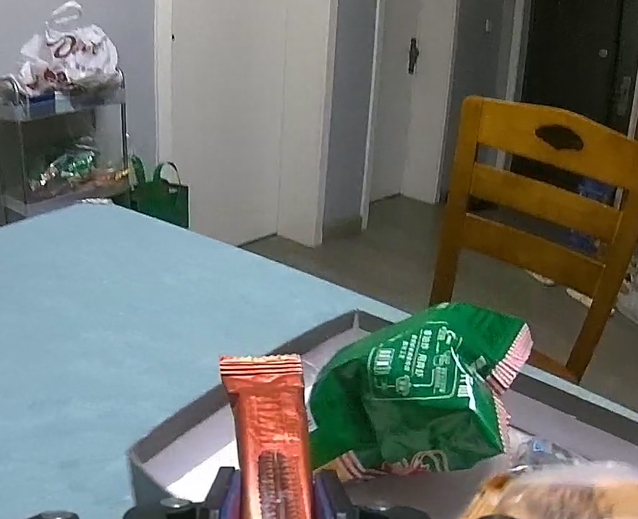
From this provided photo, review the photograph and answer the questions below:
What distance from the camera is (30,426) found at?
11.04 inches

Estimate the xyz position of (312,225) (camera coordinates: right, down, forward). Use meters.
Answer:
(-0.029, -0.166, 2.605)

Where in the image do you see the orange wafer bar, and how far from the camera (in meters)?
(269, 449), 0.135 meters

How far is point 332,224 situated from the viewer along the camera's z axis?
275.9cm

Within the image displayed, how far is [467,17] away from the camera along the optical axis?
313.6 cm

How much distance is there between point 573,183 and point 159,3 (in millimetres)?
2370

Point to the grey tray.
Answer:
[150,456]

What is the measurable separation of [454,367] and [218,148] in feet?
6.698

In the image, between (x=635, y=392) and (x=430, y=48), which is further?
(x=430, y=48)

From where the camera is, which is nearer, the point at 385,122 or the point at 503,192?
the point at 503,192

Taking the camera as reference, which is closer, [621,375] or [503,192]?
[503,192]

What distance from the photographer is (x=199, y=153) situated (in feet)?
6.759

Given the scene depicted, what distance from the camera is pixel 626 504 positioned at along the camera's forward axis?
122 mm

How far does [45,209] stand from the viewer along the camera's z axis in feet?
4.244

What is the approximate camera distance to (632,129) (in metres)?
3.107

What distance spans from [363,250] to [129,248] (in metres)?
2.150

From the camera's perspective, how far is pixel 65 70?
118.1 centimetres

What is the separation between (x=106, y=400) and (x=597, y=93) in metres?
3.898

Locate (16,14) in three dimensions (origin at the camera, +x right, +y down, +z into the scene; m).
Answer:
(-0.821, -0.734, 1.230)
